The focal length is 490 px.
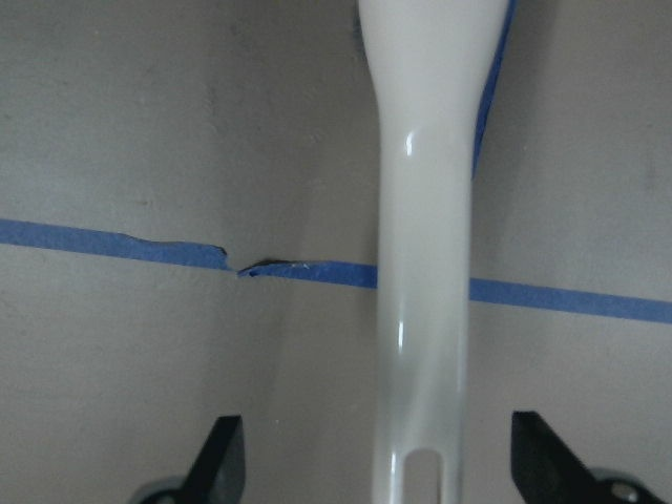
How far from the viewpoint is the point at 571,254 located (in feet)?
0.632

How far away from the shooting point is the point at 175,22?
0.522 ft

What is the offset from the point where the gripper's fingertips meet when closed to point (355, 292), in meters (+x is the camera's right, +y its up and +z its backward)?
(-0.005, 0.042, -0.036)

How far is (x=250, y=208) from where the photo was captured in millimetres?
183

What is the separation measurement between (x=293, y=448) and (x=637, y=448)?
0.163 metres

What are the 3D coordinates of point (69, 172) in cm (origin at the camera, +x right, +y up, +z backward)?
(-9.7, 2.9, -17.6)

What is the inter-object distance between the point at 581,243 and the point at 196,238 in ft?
0.491

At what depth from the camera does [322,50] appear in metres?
0.163

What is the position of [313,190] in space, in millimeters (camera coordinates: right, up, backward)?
(-9, 23, -181)

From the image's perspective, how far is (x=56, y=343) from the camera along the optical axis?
0.202 metres

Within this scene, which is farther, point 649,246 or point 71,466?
point 71,466

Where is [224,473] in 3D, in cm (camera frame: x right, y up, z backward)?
(-2.9, -5.5, -12.2)

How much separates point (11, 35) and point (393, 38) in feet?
0.432

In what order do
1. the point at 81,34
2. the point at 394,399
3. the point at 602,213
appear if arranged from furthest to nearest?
the point at 602,213, the point at 81,34, the point at 394,399

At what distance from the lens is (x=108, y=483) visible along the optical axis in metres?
0.231

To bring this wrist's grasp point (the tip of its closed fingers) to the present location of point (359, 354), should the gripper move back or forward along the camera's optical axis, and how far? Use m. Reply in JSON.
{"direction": "forward", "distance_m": 0.047}

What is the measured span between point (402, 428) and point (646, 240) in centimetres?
13.8

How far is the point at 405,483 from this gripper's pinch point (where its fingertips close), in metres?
0.095

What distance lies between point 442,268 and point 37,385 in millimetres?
189

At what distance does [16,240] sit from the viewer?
0.609 ft

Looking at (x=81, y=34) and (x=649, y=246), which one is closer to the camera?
(x=81, y=34)

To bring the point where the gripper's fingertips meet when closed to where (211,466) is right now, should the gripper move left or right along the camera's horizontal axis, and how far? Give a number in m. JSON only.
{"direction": "left", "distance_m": 0.043}

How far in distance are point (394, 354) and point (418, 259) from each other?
2.3cm

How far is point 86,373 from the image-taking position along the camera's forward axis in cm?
20.8

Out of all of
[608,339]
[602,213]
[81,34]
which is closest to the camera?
[81,34]

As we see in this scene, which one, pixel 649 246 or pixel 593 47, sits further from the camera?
pixel 649 246

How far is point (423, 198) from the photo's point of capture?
11.6 cm
